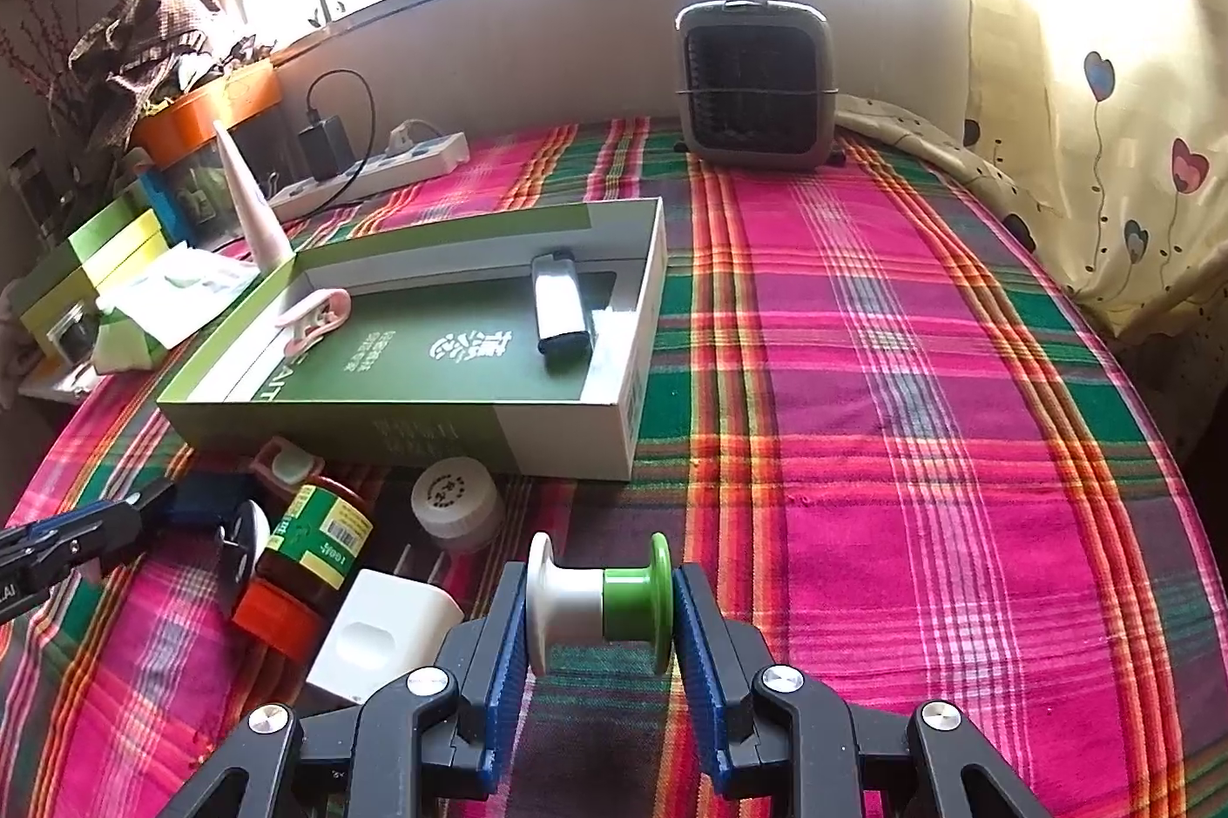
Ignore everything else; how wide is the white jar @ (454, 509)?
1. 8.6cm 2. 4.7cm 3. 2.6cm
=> 3. 2.6cm
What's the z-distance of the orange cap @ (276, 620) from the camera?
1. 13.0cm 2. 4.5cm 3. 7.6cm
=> 1. 13.0cm
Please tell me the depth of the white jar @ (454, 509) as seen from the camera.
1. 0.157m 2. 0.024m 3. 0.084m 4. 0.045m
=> 1. 0.157m
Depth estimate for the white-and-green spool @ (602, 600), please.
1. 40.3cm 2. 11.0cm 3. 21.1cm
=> 2. 11.0cm
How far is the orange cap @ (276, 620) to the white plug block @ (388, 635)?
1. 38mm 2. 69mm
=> 1. 38mm
